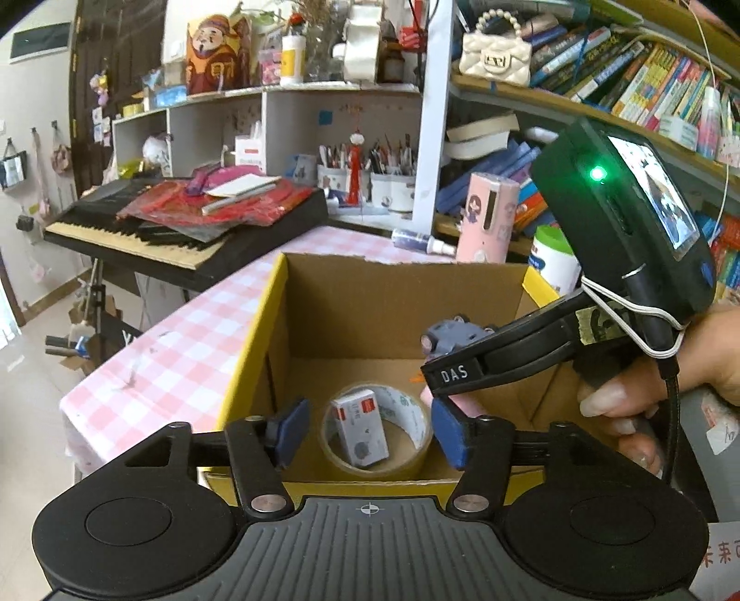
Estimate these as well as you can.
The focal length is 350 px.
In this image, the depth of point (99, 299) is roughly 0.990 m.
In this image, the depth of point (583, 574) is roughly 0.035 m.
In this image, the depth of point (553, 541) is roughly 0.045 m.
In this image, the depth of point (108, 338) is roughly 1.029 m.
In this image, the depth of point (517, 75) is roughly 0.435 m.
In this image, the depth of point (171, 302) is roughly 1.137 m.
